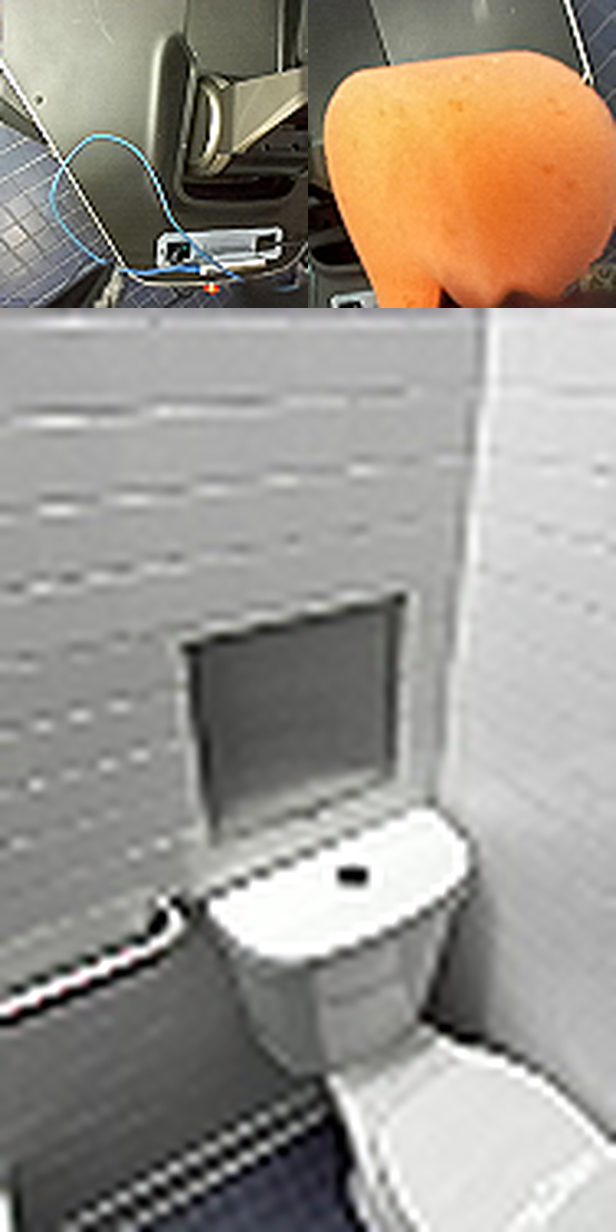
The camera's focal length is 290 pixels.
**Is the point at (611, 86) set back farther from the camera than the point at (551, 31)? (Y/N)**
Y

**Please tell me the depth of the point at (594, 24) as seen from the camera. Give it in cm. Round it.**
59

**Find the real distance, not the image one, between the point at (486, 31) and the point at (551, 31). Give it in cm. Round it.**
8

